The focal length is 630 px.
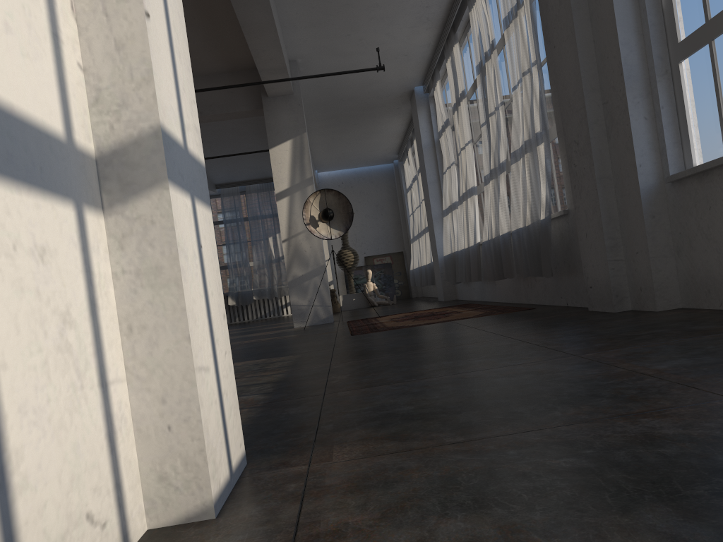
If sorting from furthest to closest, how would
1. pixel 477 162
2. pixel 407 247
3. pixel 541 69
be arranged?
pixel 407 247 → pixel 477 162 → pixel 541 69

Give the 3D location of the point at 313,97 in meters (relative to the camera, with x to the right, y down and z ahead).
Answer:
(-1.35, -3.36, 11.20)

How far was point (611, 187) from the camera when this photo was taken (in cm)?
450

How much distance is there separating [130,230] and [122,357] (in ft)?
0.83

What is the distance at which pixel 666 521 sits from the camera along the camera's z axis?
95 cm

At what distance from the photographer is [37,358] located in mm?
908

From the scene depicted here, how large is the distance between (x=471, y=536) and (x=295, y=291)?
847cm

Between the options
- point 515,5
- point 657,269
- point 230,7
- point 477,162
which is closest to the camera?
point 657,269

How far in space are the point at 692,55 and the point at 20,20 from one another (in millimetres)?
3873

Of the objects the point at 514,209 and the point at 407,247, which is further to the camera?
the point at 407,247

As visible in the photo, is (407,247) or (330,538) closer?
(330,538)

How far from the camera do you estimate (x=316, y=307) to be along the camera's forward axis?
933 centimetres

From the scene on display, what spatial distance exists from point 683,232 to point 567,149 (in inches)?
50.7

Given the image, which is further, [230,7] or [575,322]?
[230,7]

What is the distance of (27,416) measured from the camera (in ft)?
2.82

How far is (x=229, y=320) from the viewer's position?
17.7 meters

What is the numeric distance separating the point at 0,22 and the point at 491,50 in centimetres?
675

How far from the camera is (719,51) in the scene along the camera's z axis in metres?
3.57

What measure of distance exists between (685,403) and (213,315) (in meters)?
1.23

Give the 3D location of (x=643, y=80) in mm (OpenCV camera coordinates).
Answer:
(1692, -1352, 4144)

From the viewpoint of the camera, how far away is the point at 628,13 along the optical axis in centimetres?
414

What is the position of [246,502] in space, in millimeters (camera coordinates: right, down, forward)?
(-301, 463, 1332)

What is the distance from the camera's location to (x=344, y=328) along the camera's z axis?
7320 millimetres
